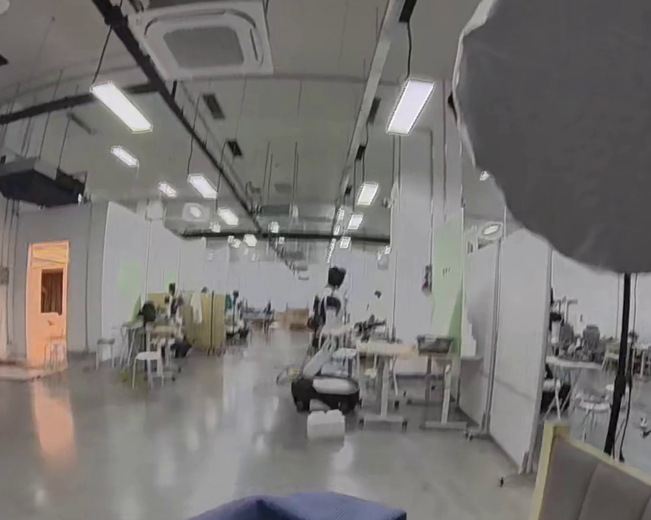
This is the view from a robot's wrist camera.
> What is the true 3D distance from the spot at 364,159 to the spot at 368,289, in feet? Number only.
8.1
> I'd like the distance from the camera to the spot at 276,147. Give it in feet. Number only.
27.4
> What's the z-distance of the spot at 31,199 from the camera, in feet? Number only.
19.3
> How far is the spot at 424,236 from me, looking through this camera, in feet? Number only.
19.7
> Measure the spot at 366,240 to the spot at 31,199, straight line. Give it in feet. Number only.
20.8
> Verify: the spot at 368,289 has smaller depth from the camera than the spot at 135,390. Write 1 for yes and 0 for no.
0
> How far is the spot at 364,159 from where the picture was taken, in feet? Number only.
23.7
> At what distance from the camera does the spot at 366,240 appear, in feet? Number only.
24.0
